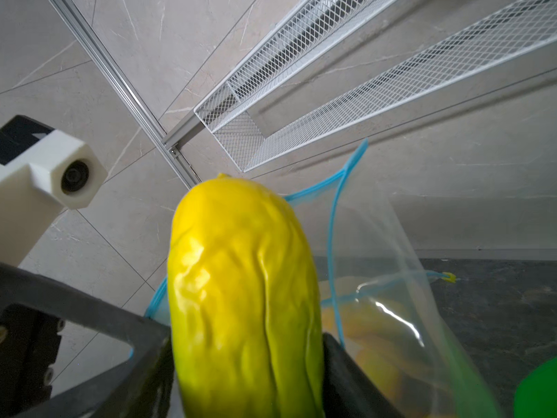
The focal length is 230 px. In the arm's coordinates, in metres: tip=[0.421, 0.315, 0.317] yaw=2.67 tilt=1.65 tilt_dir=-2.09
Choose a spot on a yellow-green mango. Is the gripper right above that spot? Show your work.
Yellow-green mango: pixel (241, 271)
Where the gripper would land: (249, 343)
Offset right in the image ≈ 0.019 m, after correcting for the viewing angle (in raw pixels, the point is left of the landing spot)
Offset up in the image ≈ -0.011 m, after correcting for the viewing angle (in raw pixels, the point is above the landing spot)
Image right, in the arm's axes = (cos(yaw), sin(yaw)) = (cos(2.67), sin(2.67)) = (-0.891, 0.454)
Image up, in the arm's axes = (-sin(yaw), cos(yaw)) = (-0.454, -0.891)
Move = offset right × image right + offset up × image up = 0.019 × (-0.891, 0.454) + (-0.011) × (-0.454, -0.891) = (-0.012, 0.018) m
New position = tip + move = (0.421, 0.315) + (-0.012, 0.018) = (0.409, 0.333) m
Distance to move = √((-0.012)² + 0.018²) = 0.022 m
Lined up (within 0.02 m)? 0.022 ≥ 0.02, so no
